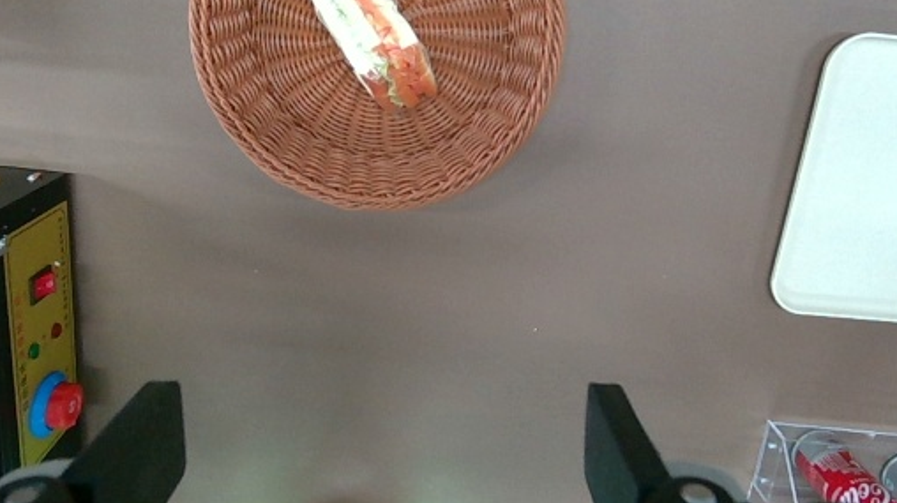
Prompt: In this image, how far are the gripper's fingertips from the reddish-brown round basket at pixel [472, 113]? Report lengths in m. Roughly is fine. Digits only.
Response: 0.44

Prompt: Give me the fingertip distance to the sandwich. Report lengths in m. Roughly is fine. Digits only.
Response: 0.36

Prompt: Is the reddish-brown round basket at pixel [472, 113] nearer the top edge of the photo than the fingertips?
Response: yes

